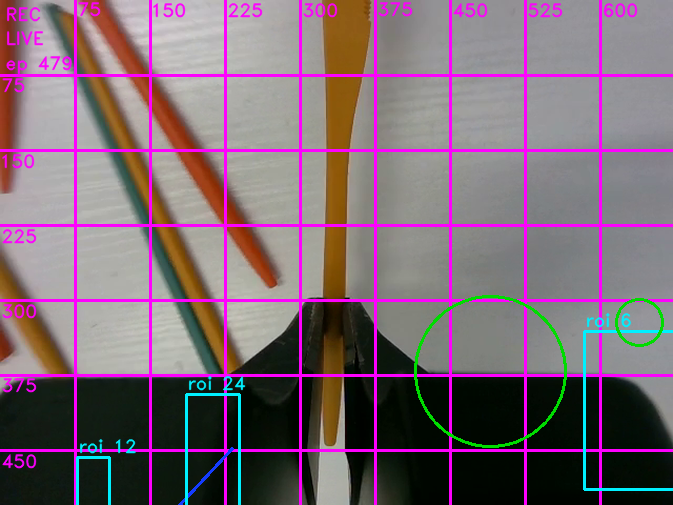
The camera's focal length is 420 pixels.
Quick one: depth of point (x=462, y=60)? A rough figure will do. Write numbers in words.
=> One hundred fifty millimetres.
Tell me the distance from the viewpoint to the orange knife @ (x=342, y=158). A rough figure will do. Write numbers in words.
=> One hundred thirty-eight millimetres.
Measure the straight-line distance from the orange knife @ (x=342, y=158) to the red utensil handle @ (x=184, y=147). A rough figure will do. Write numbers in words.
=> Sixty-five millimetres.
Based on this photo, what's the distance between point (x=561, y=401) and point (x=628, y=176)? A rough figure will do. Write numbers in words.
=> One hundred sixty-six millimetres.
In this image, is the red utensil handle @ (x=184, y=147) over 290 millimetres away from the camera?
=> No.
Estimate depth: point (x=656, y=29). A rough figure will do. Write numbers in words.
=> One hundred forty-five millimetres.
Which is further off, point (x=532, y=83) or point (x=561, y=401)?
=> Point (x=532, y=83).
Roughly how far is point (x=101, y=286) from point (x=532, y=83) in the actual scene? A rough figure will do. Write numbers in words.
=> One hundred ninety-three millimetres.
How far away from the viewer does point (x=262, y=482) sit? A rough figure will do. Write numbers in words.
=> Fifty-one millimetres.
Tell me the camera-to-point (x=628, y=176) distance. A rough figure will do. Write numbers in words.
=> One hundred sixty millimetres.
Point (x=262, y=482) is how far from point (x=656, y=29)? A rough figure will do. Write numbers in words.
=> One hundred eighty-eight millimetres.
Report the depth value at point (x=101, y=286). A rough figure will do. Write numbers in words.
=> One hundred seventy-nine millimetres.
